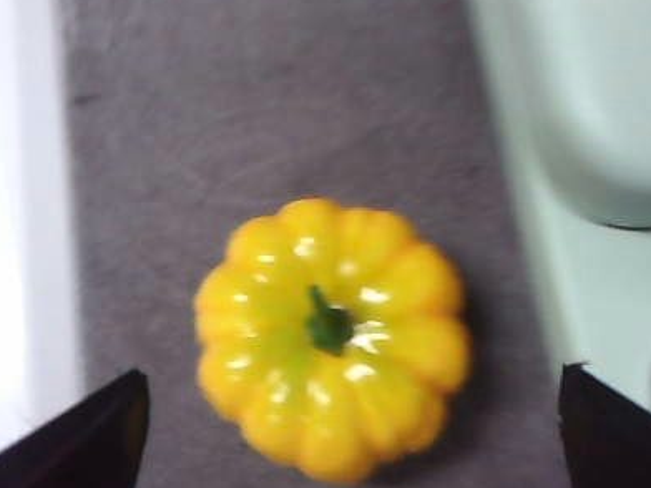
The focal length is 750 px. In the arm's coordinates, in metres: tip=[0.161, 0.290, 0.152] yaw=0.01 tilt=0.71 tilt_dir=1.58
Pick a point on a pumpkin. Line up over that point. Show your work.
Pumpkin: at (332, 337)
Where the gripper would land: (352, 425)
Offset right in the picture ≈ -0.006 m
Offset up in the picture ≈ 0.022 m
Picture right, in the arm's axes = (cos(yaw), sin(yaw)) = (cos(0.01), sin(0.01)) = (1.000, 0.010)
Picture up, in the arm's axes = (-sin(yaw), cos(yaw)) = (-0.010, 1.000)
Move = offset right · picture right + offset up · picture up = -0.006 · (1.000, 0.010) + 0.022 · (-0.010, 1.000) = (-0.006, 0.022) m
New position = tip + move = (0.161, 0.290) + (-0.006, 0.022) = (0.155, 0.312) m
Distance to move = √((-0.006)² + 0.022²) = 0.023 m
Lined up already (within 0.02 m)? 0.023 ≥ 0.02, so no
